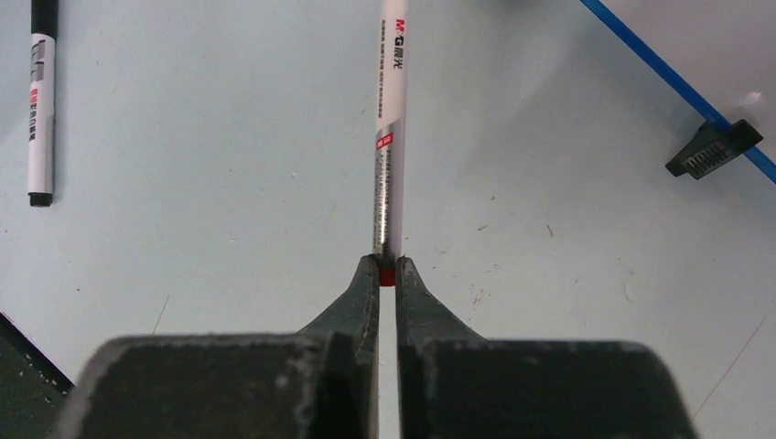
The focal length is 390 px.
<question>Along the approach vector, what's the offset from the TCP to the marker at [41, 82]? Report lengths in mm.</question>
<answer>Along where the gripper points, the separation between its tips and the marker at [41, 82] is 121 mm.</answer>
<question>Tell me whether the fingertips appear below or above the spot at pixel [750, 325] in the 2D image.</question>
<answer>In the 2D image, the fingertips are above the spot at pixel [750, 325].</answer>
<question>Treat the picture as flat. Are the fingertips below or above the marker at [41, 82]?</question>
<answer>The fingertips appear below the marker at [41, 82] in the picture.</answer>
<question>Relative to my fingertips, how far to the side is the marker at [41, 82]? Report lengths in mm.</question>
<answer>Compared with the fingertips, the marker at [41, 82] sits off to the side by 200 mm to the left.</answer>
